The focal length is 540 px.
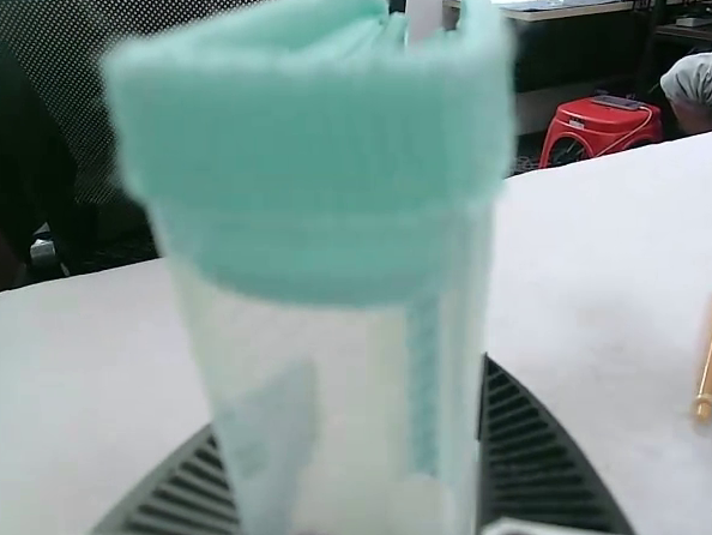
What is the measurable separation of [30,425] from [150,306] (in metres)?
0.116

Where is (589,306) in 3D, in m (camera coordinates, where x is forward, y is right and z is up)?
(0.333, 0.142, -0.024)

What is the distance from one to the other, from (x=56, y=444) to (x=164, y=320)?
111 millimetres

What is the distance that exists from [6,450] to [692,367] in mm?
376

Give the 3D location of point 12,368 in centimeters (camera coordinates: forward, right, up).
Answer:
(37.0, -23.6, -7.0)

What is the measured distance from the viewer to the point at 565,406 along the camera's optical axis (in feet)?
0.895

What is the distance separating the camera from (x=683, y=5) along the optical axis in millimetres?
1772

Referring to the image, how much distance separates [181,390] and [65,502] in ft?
0.268

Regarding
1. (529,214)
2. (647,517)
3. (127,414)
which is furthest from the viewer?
(529,214)

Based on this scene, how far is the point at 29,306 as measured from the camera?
1.434 feet

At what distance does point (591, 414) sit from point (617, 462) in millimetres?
28

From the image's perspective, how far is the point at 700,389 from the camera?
0.265m

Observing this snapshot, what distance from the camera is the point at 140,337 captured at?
1.236 feet

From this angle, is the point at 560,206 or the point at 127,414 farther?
the point at 560,206

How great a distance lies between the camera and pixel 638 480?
233 millimetres

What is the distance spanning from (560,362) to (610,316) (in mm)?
52

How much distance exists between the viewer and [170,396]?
32.3cm

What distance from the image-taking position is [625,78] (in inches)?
85.82

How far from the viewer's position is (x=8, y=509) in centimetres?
27.0

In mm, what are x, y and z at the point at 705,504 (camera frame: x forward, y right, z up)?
(220, 142, -96)

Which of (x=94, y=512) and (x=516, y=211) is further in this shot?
(x=516, y=211)

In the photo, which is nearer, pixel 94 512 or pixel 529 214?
pixel 94 512

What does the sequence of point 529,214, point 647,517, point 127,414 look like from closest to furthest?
1. point 647,517
2. point 127,414
3. point 529,214
